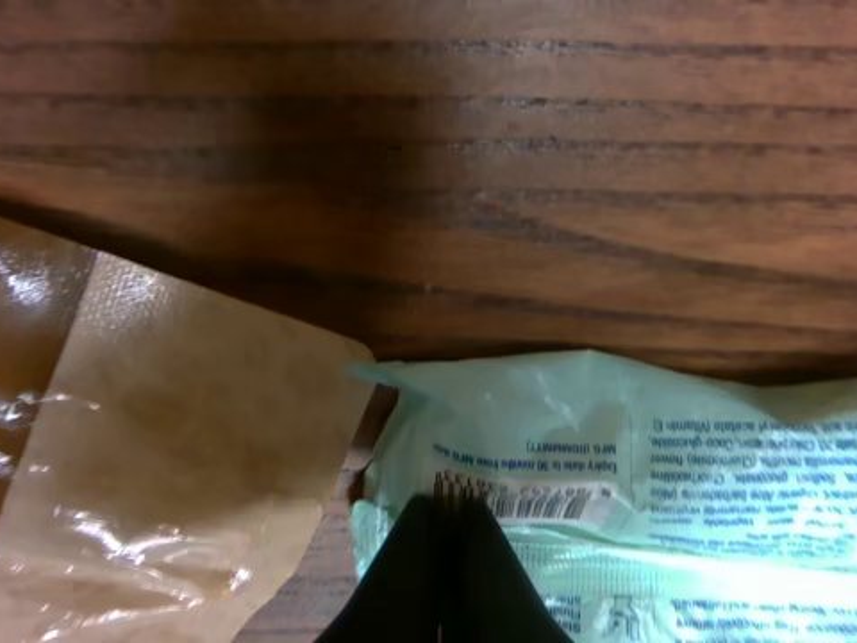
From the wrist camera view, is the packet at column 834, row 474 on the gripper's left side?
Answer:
nope
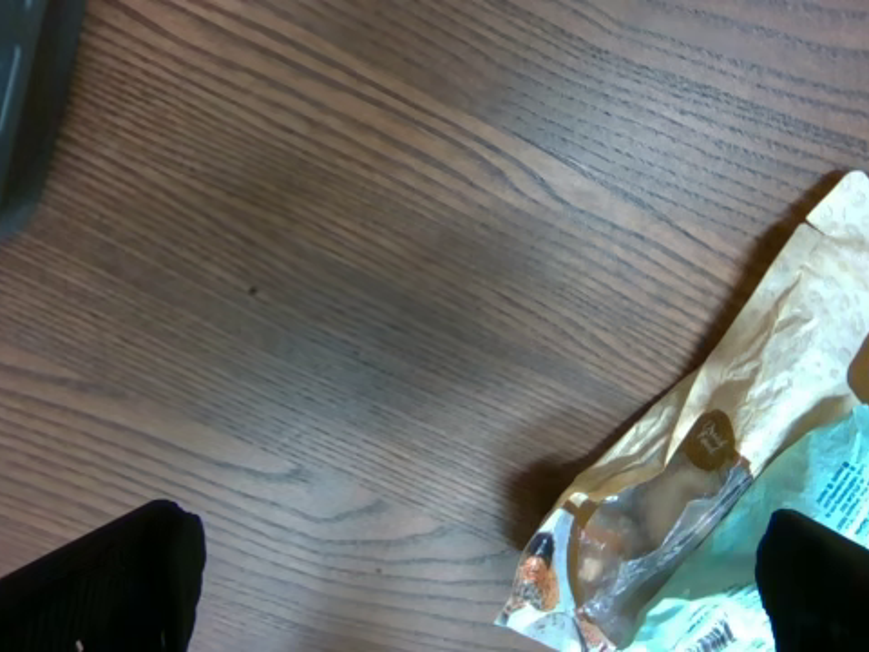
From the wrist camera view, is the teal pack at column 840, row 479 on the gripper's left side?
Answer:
nope
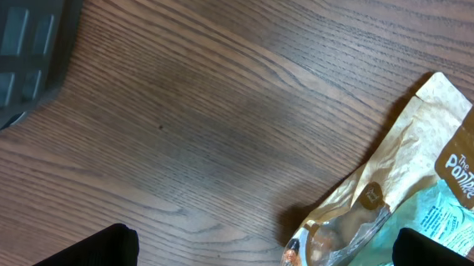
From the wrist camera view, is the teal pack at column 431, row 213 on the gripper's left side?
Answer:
nope
